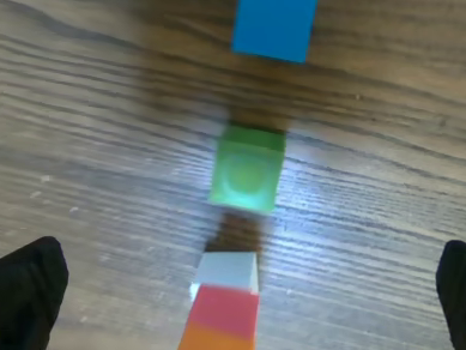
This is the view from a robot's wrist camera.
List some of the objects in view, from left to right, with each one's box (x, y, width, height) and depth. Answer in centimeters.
- red and orange block: [178, 284, 82, 66]; 14.6 cm
- white block: [190, 252, 69, 49]; 17.4 cm
- green cube: [210, 126, 75, 87]; 14.7 cm

